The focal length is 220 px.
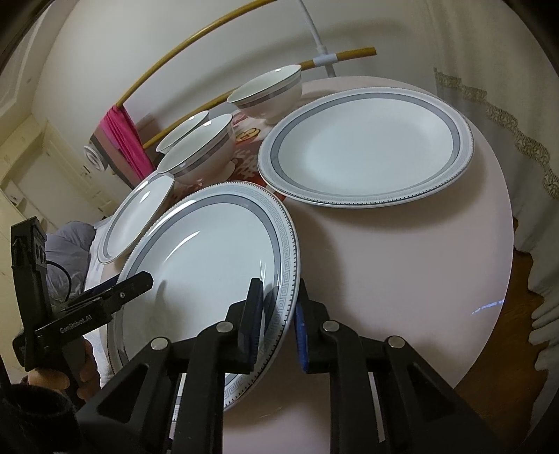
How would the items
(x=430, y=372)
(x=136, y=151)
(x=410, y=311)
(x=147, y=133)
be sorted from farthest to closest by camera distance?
1. (x=147, y=133)
2. (x=136, y=151)
3. (x=410, y=311)
4. (x=430, y=372)

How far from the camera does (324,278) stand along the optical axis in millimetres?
151

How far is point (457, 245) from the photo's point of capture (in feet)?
0.378

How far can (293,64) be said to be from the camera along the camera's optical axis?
3.862 feet

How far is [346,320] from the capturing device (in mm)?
126

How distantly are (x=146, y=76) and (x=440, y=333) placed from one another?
1774 millimetres

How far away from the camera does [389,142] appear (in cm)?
18.1

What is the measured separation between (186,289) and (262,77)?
0.361m

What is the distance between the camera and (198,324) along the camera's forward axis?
15.2cm

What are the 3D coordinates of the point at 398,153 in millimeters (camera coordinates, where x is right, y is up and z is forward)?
(115, 72, 170)

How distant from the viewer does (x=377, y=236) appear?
152 mm

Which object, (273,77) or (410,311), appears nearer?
(410,311)

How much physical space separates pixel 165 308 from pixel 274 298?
0.409ft

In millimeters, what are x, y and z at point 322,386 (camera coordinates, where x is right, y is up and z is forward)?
(28, -94, 102)

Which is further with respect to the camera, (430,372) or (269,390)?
(269,390)

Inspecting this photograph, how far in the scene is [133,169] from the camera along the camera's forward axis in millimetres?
1623

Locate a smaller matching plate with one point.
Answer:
(136, 220)

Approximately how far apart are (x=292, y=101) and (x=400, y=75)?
1.515 meters
